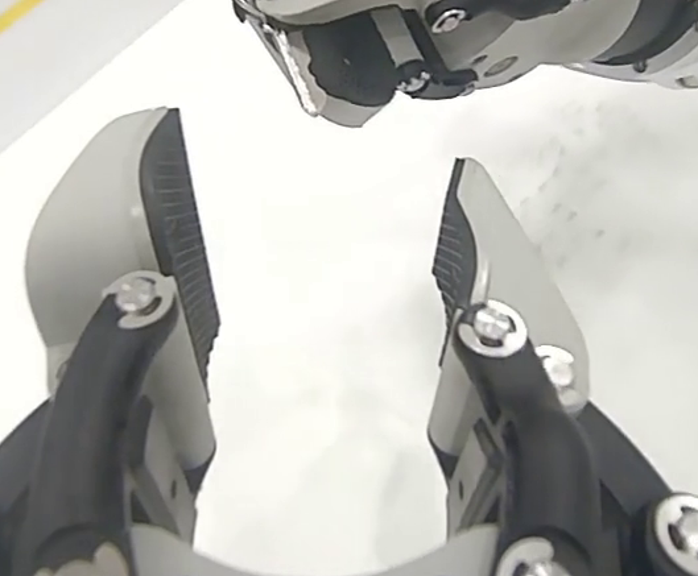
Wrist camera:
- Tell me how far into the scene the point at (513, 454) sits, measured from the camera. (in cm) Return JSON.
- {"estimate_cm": 7.5}
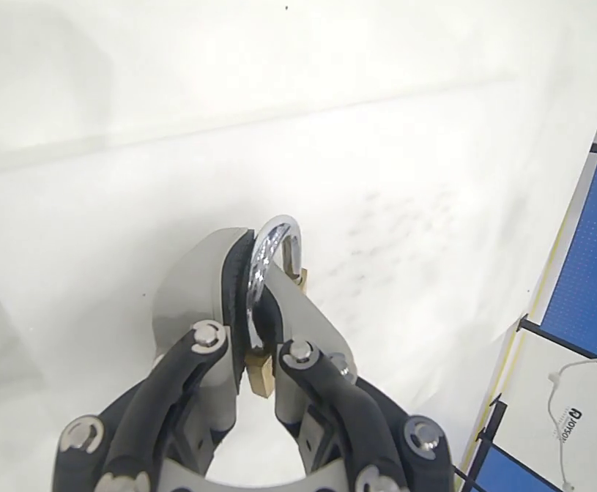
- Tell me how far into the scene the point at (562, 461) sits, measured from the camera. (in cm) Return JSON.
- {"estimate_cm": 326.2}
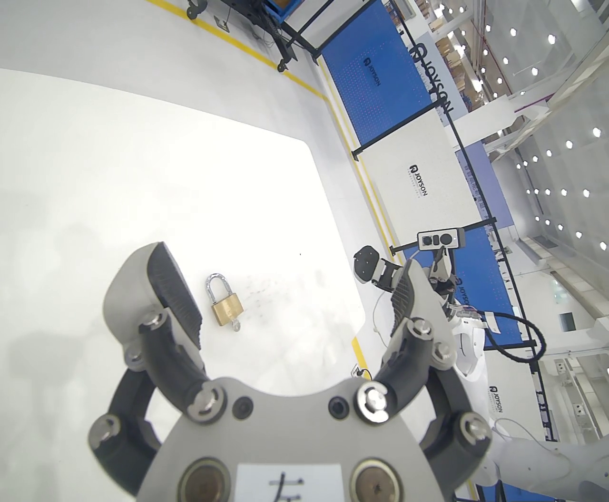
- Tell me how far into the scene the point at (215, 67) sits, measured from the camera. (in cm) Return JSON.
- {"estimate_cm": 153.2}
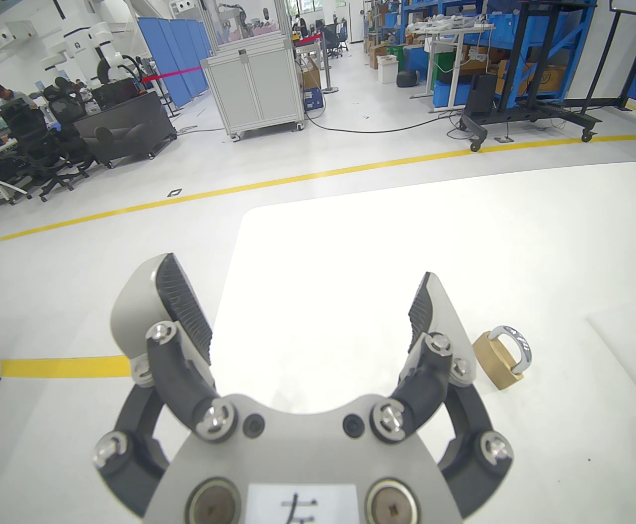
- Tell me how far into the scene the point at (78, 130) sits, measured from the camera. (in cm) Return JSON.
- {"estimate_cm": 287.9}
